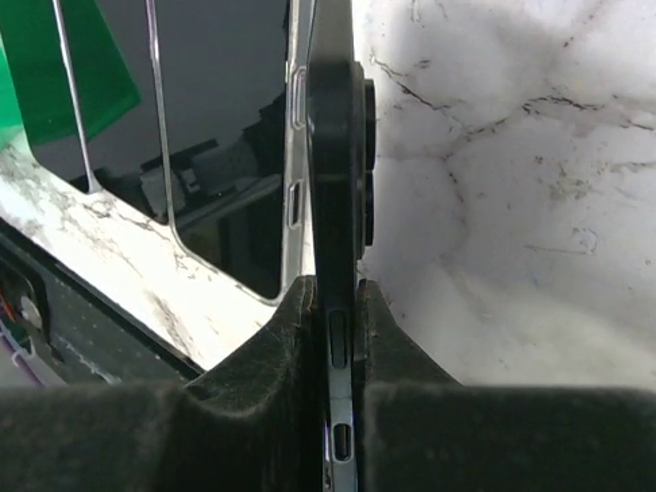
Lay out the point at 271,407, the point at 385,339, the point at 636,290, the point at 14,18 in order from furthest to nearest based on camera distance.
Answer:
the point at 14,18 > the point at 636,290 > the point at 385,339 > the point at 271,407

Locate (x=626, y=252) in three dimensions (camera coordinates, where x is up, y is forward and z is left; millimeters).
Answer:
(-2, 133, -78)

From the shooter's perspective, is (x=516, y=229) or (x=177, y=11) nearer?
(x=516, y=229)

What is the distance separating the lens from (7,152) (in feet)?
1.25

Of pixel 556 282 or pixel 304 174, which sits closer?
pixel 556 282

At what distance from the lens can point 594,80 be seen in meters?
0.12

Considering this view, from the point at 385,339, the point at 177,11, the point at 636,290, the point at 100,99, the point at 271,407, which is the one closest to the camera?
the point at 271,407

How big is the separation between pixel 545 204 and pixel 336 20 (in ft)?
0.26

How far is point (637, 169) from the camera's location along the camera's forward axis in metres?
0.12

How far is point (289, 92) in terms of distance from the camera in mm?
171

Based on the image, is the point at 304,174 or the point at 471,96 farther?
the point at 304,174

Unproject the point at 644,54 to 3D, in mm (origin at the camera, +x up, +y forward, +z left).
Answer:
(43, 113, -72)

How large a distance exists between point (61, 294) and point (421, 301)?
0.34m

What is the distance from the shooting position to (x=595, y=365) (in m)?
0.15

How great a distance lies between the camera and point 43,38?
264 millimetres

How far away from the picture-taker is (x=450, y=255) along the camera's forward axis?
170 millimetres

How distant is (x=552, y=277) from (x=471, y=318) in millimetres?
34

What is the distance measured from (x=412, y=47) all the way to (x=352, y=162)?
7.8cm

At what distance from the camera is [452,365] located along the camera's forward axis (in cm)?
18.9

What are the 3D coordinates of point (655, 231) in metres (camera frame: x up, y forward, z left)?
(0.004, 0.126, -0.082)

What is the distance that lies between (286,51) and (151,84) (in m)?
0.08

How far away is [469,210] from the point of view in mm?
159

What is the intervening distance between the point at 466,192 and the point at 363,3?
6.4cm
